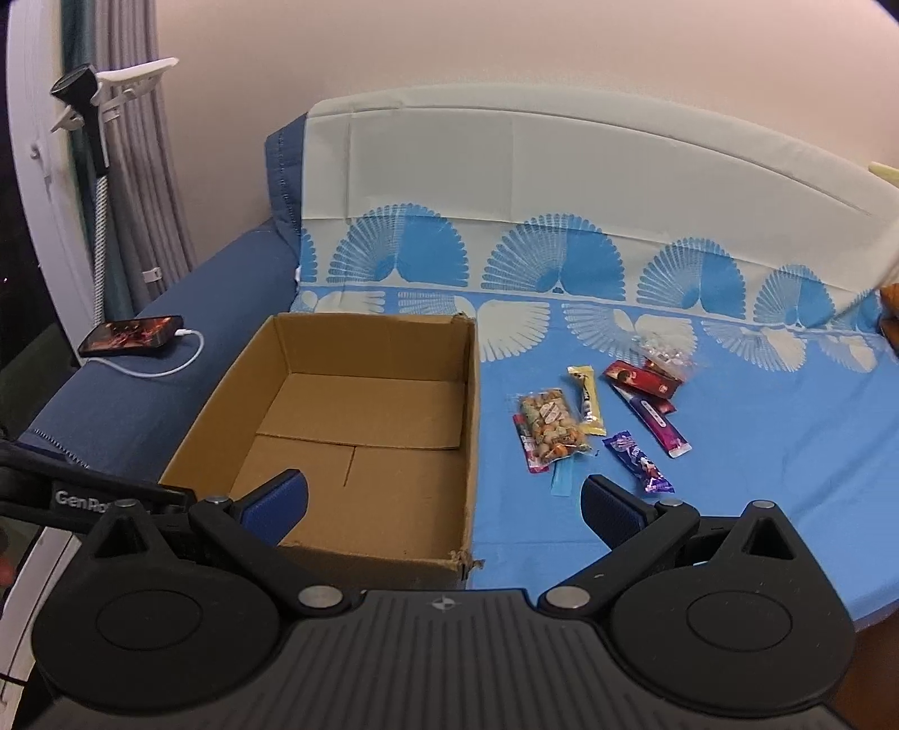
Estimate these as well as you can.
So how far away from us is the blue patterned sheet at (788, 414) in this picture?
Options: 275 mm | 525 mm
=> 525 mm
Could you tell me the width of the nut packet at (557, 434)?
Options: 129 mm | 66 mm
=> 66 mm
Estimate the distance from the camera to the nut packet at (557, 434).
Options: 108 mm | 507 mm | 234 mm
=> 507 mm
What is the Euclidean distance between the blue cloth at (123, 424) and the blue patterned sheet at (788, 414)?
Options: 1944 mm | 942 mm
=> 942 mm
